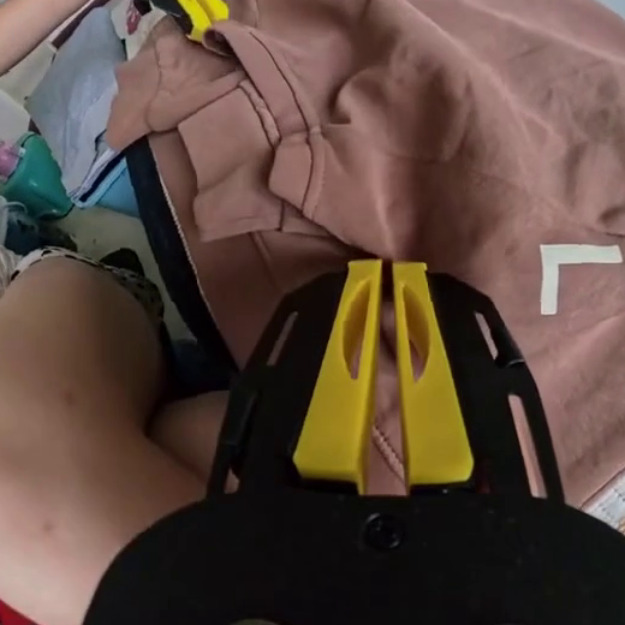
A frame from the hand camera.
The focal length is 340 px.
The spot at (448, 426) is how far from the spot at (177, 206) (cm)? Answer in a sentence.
A straight line from the spot at (177, 206) to the spot at (448, 426) would be 28.1 cm long.
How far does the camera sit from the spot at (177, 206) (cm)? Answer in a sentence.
The distance between the lens and the spot at (177, 206) is 27.7 cm.
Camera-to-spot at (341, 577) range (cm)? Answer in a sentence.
The picture puts the spot at (341, 577) at a depth of 4.4 cm.
